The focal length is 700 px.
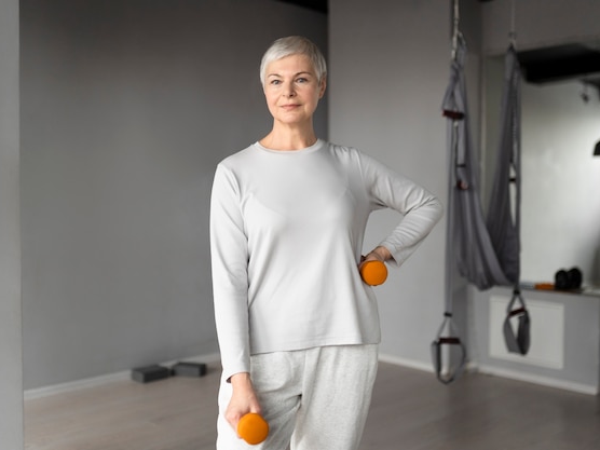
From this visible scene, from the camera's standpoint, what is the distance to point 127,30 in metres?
4.16

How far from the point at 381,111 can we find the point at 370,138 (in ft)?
0.64

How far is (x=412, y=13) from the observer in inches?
175

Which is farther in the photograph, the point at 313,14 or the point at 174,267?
the point at 313,14

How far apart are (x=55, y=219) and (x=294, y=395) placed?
2.83 metres

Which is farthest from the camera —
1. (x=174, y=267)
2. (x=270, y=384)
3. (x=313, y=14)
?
(x=313, y=14)

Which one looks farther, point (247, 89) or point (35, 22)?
point (247, 89)

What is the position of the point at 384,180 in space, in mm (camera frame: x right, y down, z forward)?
(183, -95, 1513)

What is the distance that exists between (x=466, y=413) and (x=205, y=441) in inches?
53.0

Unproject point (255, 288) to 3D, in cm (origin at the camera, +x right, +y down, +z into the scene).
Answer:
(-9, 12, 135)

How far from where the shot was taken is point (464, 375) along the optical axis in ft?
14.4

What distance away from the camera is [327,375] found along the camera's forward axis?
1.39 meters

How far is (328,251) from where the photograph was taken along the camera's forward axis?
4.47 feet

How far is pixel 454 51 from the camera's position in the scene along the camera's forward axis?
325cm

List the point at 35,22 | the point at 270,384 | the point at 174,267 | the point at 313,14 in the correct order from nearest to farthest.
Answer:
1. the point at 270,384
2. the point at 35,22
3. the point at 174,267
4. the point at 313,14

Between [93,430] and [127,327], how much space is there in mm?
1025

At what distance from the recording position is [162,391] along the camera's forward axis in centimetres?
392

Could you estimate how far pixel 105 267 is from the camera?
13.5ft

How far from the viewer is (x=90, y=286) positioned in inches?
159

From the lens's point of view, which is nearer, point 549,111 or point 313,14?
point 549,111

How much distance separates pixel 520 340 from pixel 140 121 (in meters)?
2.52

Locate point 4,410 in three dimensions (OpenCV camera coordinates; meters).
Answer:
(-0.88, 0.55, 2.08)

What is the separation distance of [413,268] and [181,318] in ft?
5.06
